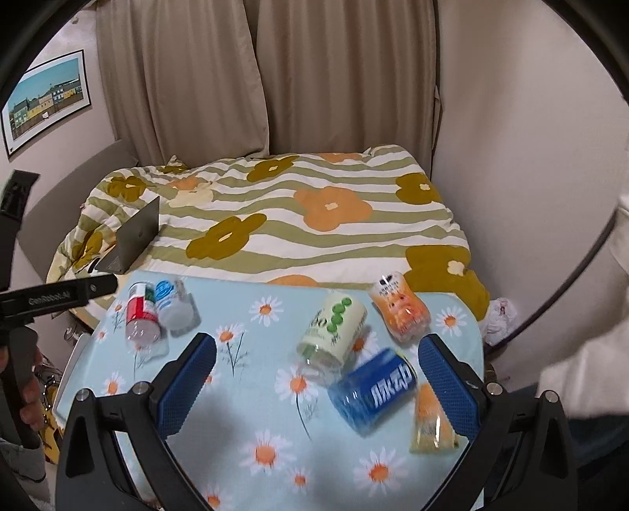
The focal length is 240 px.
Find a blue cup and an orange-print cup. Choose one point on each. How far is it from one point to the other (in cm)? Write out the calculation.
Blue cup: at (374, 393), depth ~ 21.9 cm
Orange-print cup: at (399, 310), depth ~ 29.6 cm
Difference in the image plane ~ 8.8 cm
Depth difference = 29.6 - 21.9 = 7.7 cm
Distance = sqrt(difference in the image plane**2 + depth difference**2) = sqrt(8.8**2 + 7.7**2) = 11.7 cm
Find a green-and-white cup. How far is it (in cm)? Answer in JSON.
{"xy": [334, 328], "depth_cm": 27.7}
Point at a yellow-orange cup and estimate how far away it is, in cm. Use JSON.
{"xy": [430, 421], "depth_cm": 19.4}
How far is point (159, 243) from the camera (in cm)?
84.9
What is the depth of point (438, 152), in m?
1.143
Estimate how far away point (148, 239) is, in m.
0.856
